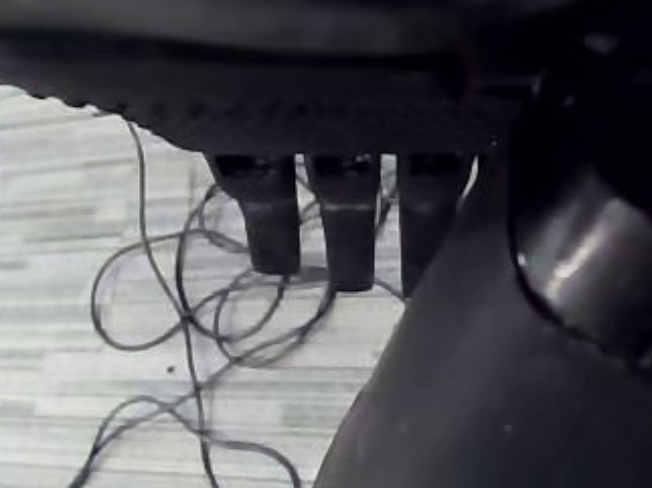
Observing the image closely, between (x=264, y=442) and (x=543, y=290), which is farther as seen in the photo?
(x=264, y=442)

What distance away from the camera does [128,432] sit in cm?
72.2

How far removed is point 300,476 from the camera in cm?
62.8

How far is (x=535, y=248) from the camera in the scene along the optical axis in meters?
0.057

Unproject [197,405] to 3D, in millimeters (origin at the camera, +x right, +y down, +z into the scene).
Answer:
(-140, 181, 700)

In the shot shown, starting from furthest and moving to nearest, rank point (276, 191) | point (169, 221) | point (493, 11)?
point (169, 221), point (276, 191), point (493, 11)

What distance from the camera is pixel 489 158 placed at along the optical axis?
0.070 meters

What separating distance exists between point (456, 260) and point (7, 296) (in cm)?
89.1

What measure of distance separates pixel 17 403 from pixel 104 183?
0.953 feet

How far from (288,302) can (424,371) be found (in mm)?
627

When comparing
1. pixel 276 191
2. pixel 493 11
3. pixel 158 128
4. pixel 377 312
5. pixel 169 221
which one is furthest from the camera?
pixel 169 221

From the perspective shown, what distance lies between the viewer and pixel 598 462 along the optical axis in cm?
6.2

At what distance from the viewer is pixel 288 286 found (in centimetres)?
70.4

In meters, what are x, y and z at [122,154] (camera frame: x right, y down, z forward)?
(-0.261, -0.115, 0.856)

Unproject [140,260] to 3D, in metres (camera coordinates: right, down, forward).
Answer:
(-0.223, 0.021, 0.793)

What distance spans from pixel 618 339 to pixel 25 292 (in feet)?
2.917

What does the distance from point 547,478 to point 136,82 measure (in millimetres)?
65

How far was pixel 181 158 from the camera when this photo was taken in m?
0.819

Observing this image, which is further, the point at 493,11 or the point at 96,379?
the point at 96,379

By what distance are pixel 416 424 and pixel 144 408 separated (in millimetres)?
699

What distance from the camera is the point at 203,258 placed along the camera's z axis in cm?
75.9

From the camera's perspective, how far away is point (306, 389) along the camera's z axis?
2.149ft
